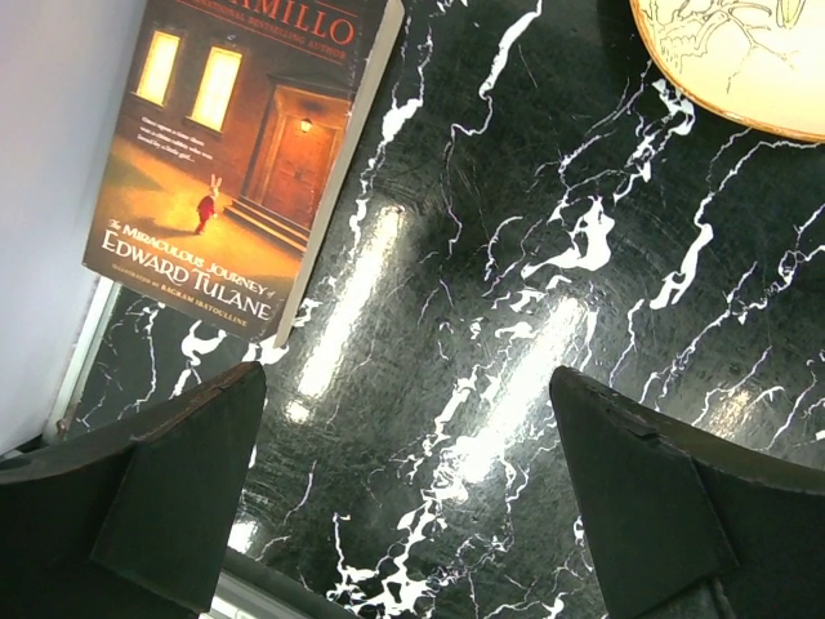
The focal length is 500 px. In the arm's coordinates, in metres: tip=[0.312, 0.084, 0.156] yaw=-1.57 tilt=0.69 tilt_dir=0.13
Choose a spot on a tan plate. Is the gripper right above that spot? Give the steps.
Tan plate: at (745, 58)
Spot straight below the gripper: (435, 303)
Offset right in the image: about 0.148 m
Offset up in the image: about 0.127 m
Image right, in the arm's axes = (cos(yaw), sin(yaw)) = (cos(-1.57), sin(-1.57)) = (0.001, -1.000)
Image up, in the arm's axes = (-sin(yaw), cos(yaw)) = (1.000, 0.001)
Move = offset right * image right + offset up * image up = 0.148 * (0.001, -1.000) + 0.127 * (1.000, 0.001) = (0.127, -0.148) m
New position = tip + move = (0.312, 0.084) + (0.127, -0.148) = (0.439, -0.064) m
Distance to move = sqrt(0.127^2 + (-0.148)^2) = 0.195 m
Lined up (within 0.02 m)? 0.195 >= 0.02, so no
